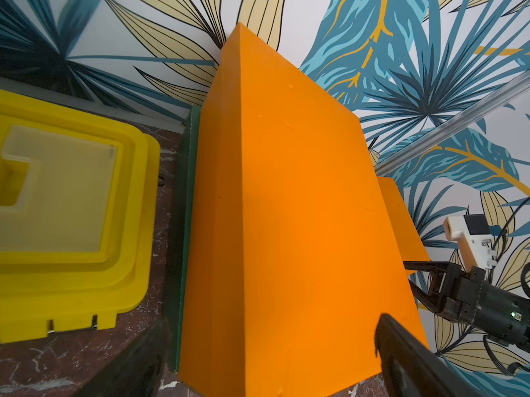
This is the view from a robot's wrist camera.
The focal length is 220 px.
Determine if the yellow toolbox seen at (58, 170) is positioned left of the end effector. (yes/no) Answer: Yes
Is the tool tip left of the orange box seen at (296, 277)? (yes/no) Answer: Yes
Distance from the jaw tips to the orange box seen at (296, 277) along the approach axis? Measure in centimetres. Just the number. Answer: 7.8
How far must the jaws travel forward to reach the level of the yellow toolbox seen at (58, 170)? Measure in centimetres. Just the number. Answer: 10.6
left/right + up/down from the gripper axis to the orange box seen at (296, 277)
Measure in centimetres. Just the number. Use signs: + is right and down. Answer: (2.0, 5.5)
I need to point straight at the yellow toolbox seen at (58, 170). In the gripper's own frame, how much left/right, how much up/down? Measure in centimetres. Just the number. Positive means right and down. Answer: (-17.2, -2.6)
